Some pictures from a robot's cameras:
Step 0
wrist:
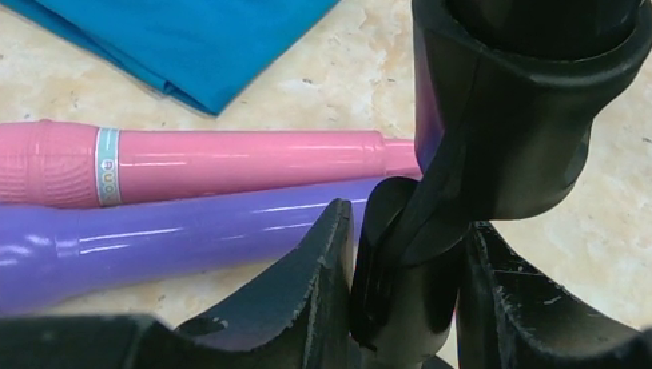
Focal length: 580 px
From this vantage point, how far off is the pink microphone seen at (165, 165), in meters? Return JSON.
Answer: {"estimate_m": 0.286}
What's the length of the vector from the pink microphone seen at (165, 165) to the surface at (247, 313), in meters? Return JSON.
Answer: {"estimate_m": 0.214}
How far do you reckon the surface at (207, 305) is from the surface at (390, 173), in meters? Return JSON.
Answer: {"estimate_m": 0.112}
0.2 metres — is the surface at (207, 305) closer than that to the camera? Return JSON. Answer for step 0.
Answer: {"estimate": false}
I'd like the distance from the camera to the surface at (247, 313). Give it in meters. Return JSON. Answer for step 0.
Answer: {"estimate_m": 0.084}
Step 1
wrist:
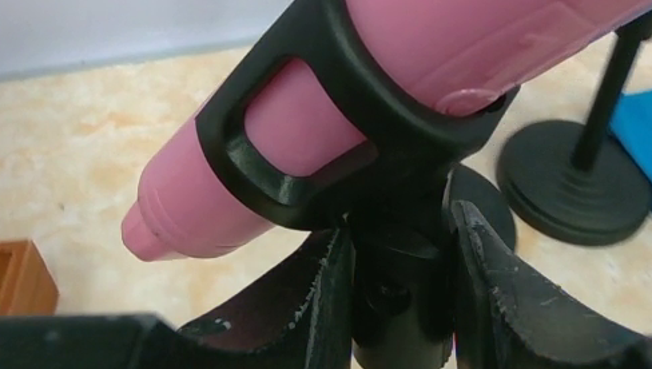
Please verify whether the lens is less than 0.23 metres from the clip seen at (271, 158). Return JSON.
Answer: {"estimate": true}
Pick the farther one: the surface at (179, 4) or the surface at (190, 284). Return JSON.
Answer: {"estimate": "surface at (179, 4)"}
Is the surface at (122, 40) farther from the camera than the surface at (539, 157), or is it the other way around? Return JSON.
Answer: {"estimate": "surface at (122, 40)"}
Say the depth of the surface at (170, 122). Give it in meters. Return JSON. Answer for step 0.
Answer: {"estimate_m": 0.346}
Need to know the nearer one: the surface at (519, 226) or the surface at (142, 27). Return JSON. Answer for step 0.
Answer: {"estimate": "surface at (519, 226)"}
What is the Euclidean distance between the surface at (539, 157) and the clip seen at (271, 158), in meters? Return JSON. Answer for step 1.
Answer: {"estimate_m": 0.336}
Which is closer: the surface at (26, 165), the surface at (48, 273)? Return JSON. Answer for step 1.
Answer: {"estimate": "surface at (48, 273)"}
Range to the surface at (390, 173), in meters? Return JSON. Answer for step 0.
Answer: {"estimate_m": 0.311}
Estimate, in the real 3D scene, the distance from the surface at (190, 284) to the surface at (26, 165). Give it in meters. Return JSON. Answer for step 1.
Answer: {"estimate_m": 0.147}
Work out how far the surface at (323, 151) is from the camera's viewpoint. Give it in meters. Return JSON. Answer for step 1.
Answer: {"estimate_m": 0.092}
